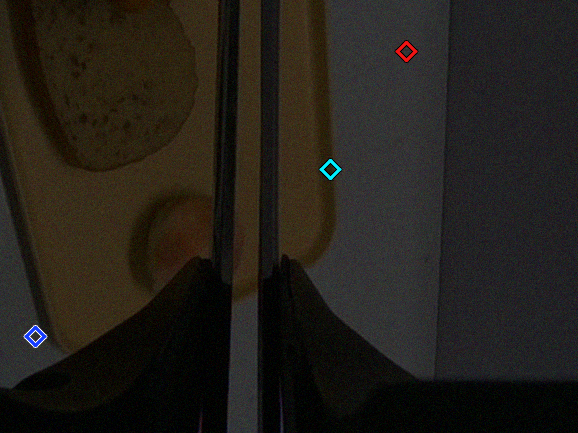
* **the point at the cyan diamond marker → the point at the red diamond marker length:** 124 millimetres
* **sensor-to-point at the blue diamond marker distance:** 335 millimetres
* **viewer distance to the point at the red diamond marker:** 483 millimetres
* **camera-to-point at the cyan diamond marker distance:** 446 millimetres
